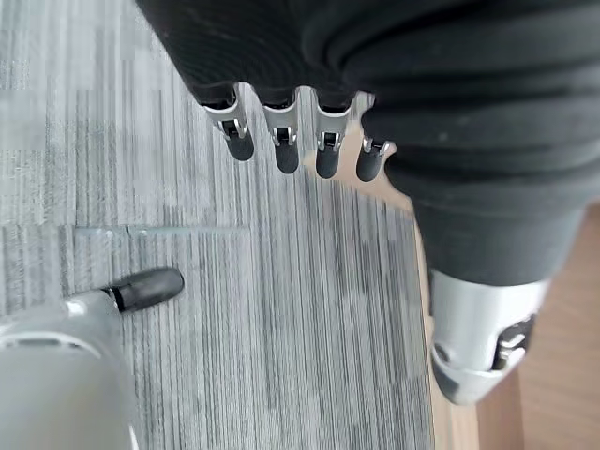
**Question:** From where this photo was taken, how far away is the surface at 203,416?
**Answer:** 0.575m

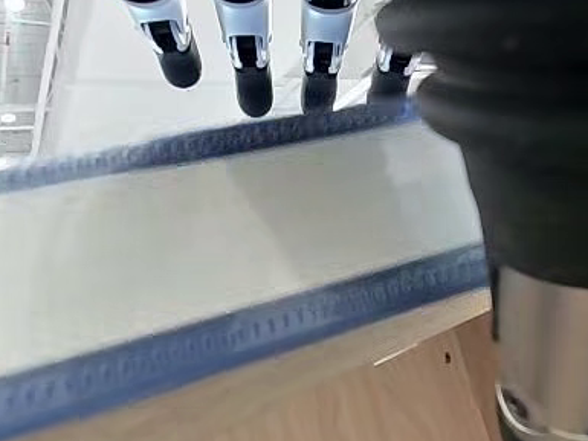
**Question:** From where this photo was taken, how far away is the surface at 37,399?
**Answer:** 0.091m

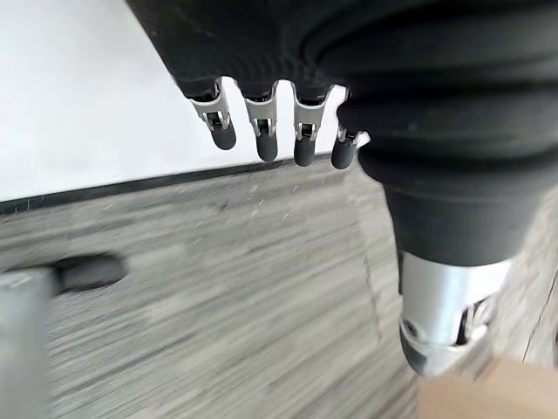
**Question:** From where this photo was taken, how far away is the surface at 265,99?
**Answer:** 0.133m

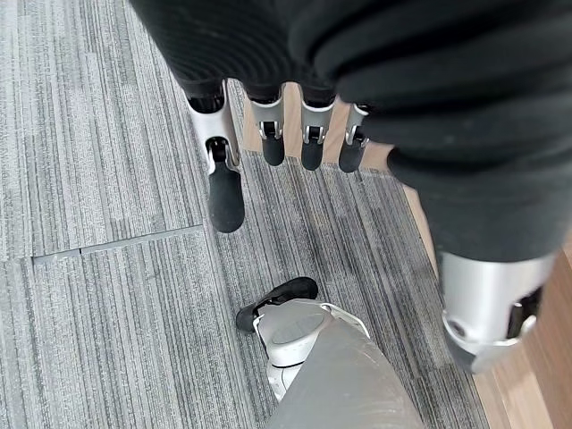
**Question:** From where this photo was taken, how far away is the surface at 450,225?
**Answer:** 0.061m

